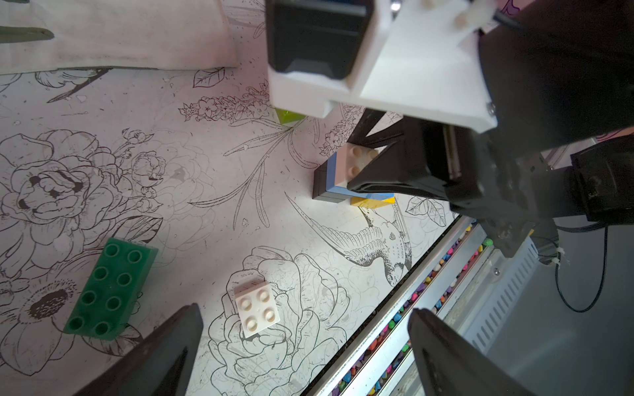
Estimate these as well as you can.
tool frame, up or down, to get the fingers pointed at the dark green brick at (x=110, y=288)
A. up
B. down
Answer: B
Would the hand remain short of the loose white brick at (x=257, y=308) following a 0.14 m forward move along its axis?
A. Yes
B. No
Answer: B
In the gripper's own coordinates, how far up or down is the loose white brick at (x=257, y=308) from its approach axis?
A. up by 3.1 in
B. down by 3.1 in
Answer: B
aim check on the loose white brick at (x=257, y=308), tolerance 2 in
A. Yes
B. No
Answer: B
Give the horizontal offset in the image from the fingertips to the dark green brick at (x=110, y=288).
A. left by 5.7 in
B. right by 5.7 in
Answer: A
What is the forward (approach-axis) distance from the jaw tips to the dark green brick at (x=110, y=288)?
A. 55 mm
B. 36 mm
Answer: A
